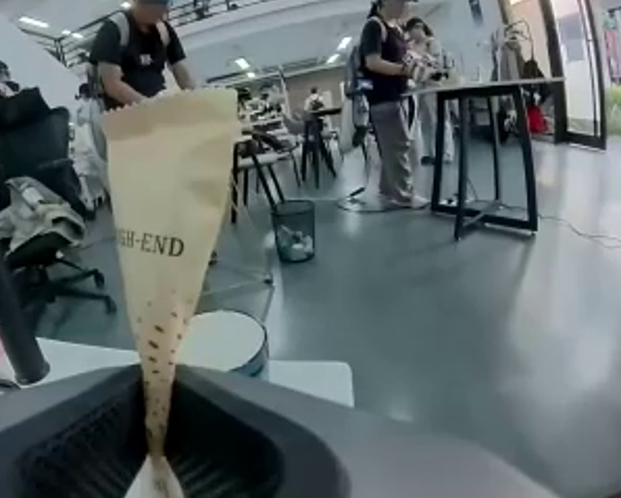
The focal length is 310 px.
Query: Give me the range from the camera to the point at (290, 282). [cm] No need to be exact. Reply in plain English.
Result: The distance from the camera to the point at (290, 282) is 147 centimetres.
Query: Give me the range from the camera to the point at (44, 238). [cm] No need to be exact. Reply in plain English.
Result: The distance from the camera to the point at (44, 238) is 87 centimetres.
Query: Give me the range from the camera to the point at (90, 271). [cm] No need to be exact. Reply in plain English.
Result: The distance from the camera to the point at (90, 271) is 135 centimetres.
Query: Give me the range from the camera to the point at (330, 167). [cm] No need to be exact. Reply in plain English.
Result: The distance from the camera to the point at (330, 167) is 348 centimetres.
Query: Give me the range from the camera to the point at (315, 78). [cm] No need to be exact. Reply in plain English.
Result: The distance from the camera to the point at (315, 78) is 620 centimetres.
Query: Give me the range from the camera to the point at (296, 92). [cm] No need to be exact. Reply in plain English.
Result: The distance from the camera to the point at (296, 92) is 618 centimetres.
